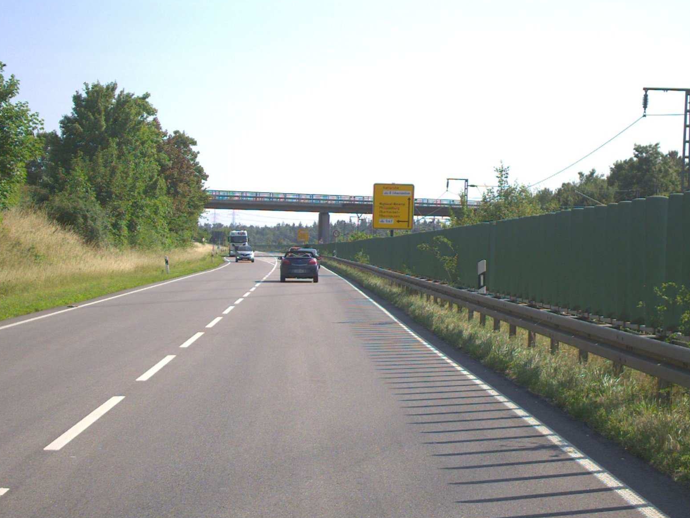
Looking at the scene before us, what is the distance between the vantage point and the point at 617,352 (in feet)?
47.8

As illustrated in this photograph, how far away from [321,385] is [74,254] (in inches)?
1925

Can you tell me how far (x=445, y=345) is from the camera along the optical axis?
80.6 ft

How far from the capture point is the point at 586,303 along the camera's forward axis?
17.9 m

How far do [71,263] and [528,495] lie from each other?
5037cm

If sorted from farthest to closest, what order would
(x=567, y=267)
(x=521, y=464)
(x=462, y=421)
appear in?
(x=567, y=267) → (x=462, y=421) → (x=521, y=464)

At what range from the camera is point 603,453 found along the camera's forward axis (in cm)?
1140

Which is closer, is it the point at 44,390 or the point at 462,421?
the point at 462,421

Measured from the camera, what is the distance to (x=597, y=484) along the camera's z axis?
32.2 feet

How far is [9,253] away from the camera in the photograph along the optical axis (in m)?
51.6

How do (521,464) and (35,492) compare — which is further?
(521,464)

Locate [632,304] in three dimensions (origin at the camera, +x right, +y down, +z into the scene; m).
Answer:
(2.87, 0.45, 15.20)

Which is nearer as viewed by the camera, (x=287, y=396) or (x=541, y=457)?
(x=541, y=457)

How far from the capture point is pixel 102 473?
1040cm

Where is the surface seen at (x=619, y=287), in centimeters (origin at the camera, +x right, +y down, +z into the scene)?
(286, 30, 1588)

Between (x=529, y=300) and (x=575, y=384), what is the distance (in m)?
6.87

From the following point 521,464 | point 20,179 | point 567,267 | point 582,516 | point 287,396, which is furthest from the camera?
point 20,179

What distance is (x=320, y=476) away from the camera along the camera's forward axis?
33.6ft

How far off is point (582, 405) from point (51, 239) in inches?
1971

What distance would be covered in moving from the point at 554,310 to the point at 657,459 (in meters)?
9.78

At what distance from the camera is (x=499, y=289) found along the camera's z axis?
83.7 ft

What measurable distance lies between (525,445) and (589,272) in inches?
250

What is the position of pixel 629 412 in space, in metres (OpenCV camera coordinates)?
(2.51, 1.35, 13.46)
